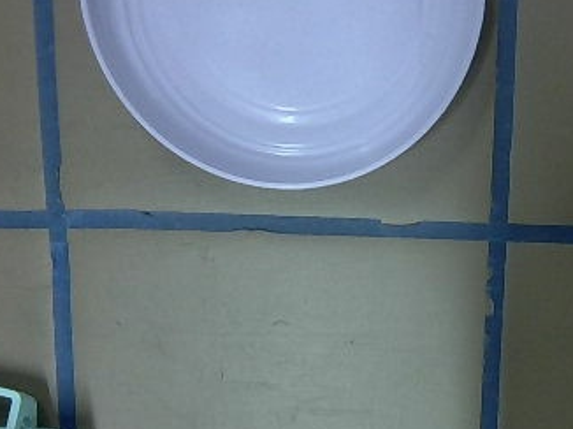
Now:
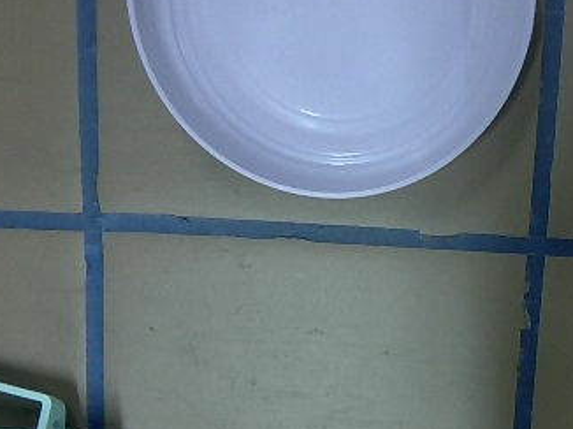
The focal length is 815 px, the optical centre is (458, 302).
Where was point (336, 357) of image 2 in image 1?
[302, 348]
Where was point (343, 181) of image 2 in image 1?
[301, 172]
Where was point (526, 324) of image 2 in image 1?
[490, 310]
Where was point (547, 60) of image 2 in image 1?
[502, 46]
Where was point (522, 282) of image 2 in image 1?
[485, 268]
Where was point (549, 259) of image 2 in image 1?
[510, 245]
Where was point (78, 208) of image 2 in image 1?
[42, 205]
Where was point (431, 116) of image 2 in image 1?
[388, 105]
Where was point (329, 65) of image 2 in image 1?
[285, 57]
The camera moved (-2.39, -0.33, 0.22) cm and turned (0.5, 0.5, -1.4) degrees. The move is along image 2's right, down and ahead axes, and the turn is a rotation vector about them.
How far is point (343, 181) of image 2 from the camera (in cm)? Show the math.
Same point in image 1: (301, 172)
Lens distortion: small
With the camera's turn undone = (301, 172) rotated by (-0.5, -0.5, 1.4) degrees = (297, 175)
Shift in x = 297 - 343 = -46 px
Pixels from centre = 297 - 458 = -161 px
Depth = (focal length * move right - pixels from centre * move ahead) / shift = (815 * (-2.39) - (-161) * 0.22) / (-46) = (-1947.85 - (-35.42)) / (-46) = -1912.43 / (-46) = 41.6 cm
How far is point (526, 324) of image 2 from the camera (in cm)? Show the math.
Same point in image 1: (490, 310)
Lens distortion: small
With the camera's turn undone = (490, 310) rotated by (-0.5, -0.5, 1.4) degrees = (483, 318)
Shift in x = 483 - 526 = -43 px
Pixels from centre = 483 - 458 = 25 px
Depth = (focal length * move right - pixels from centre * move ahead) / shift = (815 * (-2.39) - 25 * 0.22) / (-43) = (-1947.85 - 5.5) / (-43) = -1953.35 / (-43) = 45.4 cm
